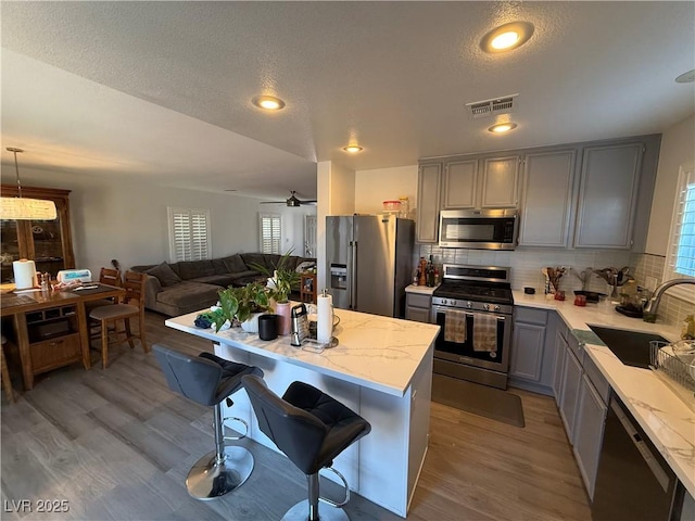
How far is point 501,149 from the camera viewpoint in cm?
276

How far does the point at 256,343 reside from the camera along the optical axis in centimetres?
159

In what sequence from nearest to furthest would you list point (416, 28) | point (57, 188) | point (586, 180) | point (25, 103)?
point (416, 28) → point (25, 103) → point (586, 180) → point (57, 188)

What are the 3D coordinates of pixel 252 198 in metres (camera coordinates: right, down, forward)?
(-2.68, -1.76, 7.93)

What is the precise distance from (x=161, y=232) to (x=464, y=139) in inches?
237

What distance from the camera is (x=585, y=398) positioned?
1702 mm

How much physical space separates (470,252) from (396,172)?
1353 millimetres

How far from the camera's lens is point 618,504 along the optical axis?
1.27 m

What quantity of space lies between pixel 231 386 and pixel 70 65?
186 centimetres

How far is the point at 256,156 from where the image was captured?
349 centimetres

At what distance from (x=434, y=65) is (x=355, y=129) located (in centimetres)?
98

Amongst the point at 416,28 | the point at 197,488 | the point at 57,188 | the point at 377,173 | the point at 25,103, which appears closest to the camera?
the point at 416,28

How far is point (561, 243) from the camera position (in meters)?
2.67

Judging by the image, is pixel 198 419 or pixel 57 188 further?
pixel 57 188

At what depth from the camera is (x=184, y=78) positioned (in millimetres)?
1534

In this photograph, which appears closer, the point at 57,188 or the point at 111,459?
the point at 111,459

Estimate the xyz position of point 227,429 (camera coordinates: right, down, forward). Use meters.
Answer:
(-0.96, 1.35, 2.24)

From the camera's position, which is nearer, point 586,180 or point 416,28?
point 416,28

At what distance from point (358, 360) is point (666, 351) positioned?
1.48 m

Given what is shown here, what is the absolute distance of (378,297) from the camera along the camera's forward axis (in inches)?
124

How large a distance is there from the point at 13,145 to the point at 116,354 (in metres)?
2.52

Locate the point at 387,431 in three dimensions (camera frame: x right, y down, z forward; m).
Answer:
(0.21, 0.92, 1.51)

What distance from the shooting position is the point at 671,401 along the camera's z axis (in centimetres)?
116
